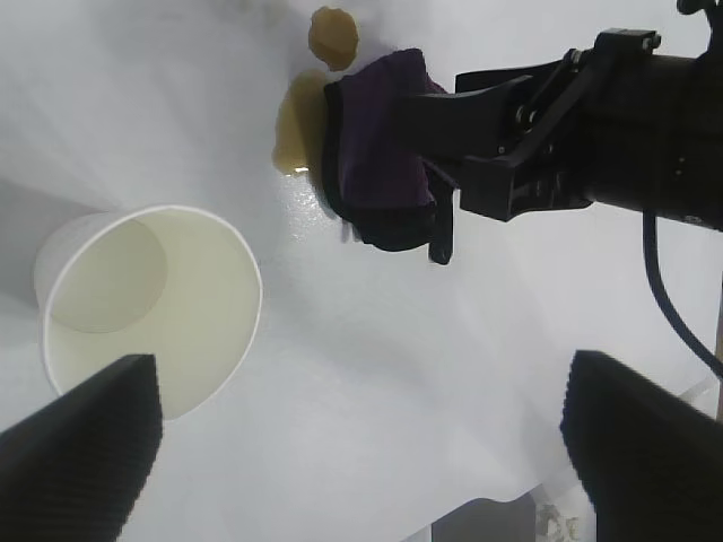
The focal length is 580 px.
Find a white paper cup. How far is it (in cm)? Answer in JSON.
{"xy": [162, 281], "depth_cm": 25.1}
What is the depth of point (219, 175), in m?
0.261
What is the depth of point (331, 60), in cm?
28.6
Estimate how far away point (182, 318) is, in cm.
23.2
